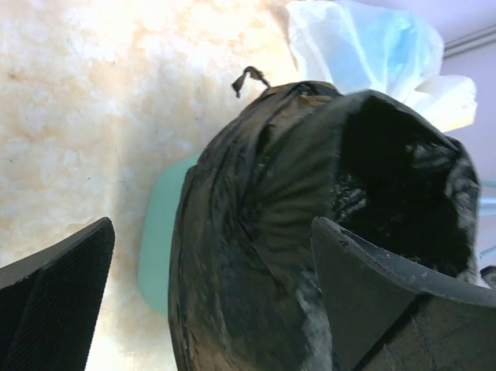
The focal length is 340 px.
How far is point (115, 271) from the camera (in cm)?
37.1
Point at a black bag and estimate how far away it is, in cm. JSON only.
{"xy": [331, 155], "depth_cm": 18.6}
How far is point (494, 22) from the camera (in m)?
0.762
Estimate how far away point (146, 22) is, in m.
0.421
